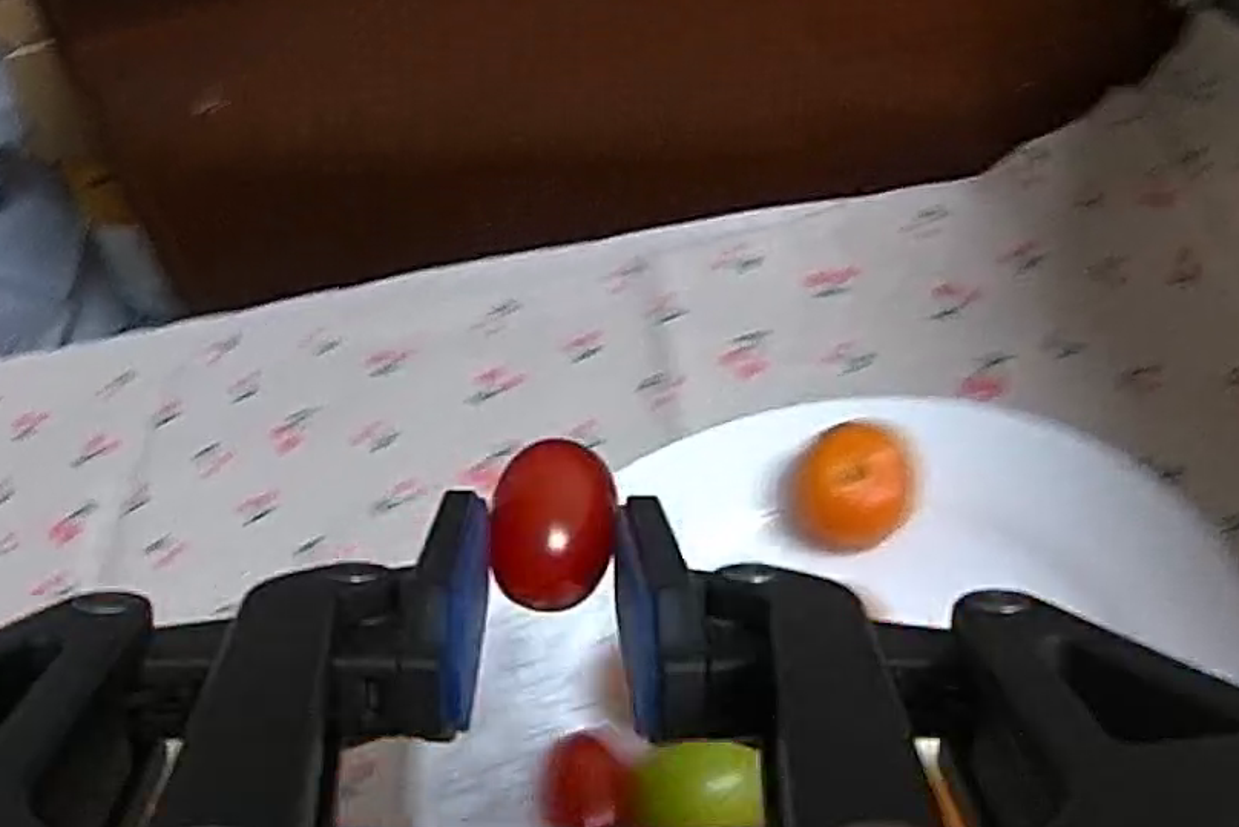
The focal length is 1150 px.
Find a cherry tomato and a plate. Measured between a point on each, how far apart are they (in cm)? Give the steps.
Cherry tomato: at (554, 522), depth ≈ 13.8 cm
Plate: at (1098, 527), depth ≈ 26.6 cm
Offset across the image ≈ 14.7 cm
Depth offset = 26.6 - 13.8 = 12.8 cm
Total distance = sqrt(offset across the image^2 + depth offset^2) = sqrt(14.7^2 + 12.8^2) = 19.5 cm
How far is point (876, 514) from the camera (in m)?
0.28
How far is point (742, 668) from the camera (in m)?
0.10
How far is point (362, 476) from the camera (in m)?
0.36
